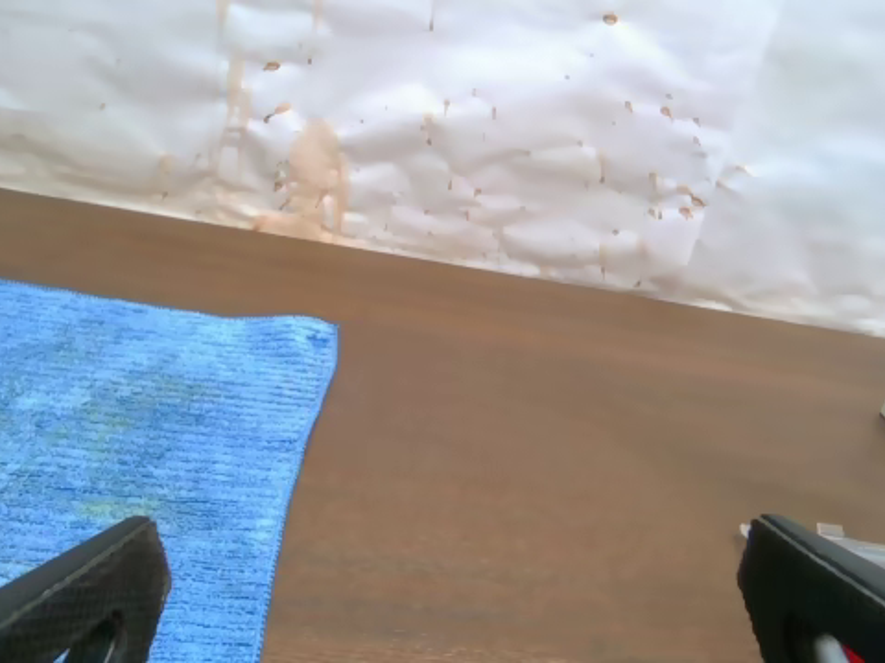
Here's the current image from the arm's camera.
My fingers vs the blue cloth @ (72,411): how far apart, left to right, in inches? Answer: left 8.8 inches
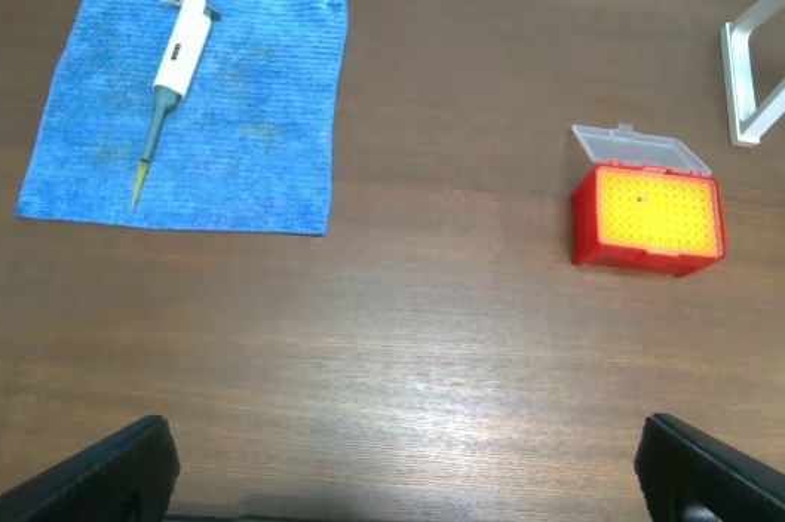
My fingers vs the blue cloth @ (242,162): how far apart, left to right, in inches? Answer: left 7.1 inches
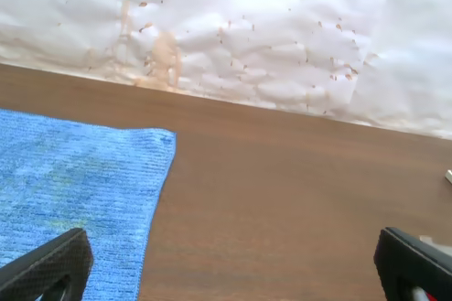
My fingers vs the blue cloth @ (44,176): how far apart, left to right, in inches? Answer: left 8.8 inches
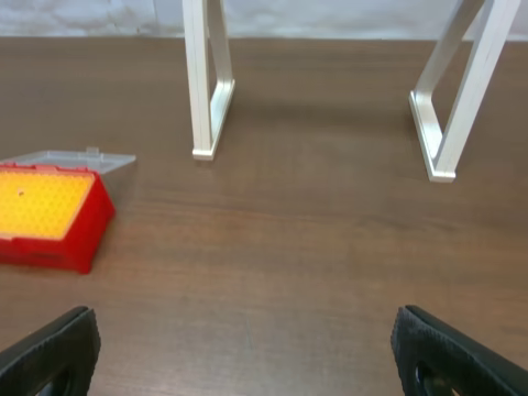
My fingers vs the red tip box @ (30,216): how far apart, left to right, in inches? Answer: left 7.9 inches
